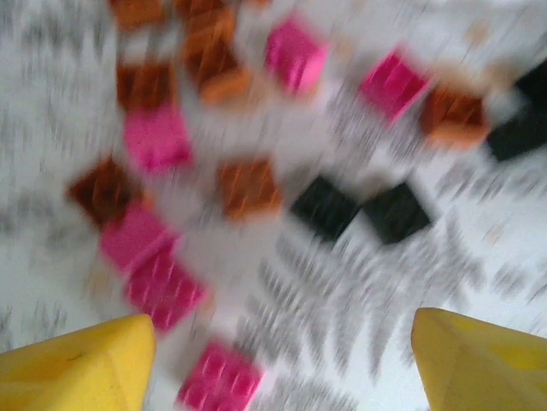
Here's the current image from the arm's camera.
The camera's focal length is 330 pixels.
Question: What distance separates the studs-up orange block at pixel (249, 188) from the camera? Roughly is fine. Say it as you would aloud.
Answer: eighteen centimetres

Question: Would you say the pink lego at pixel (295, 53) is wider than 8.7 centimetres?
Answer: no

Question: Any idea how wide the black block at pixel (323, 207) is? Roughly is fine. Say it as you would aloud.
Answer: three centimetres

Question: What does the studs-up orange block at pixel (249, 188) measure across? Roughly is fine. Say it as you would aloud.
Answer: three centimetres

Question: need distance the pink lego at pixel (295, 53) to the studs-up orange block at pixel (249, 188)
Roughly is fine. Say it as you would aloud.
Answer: eight centimetres

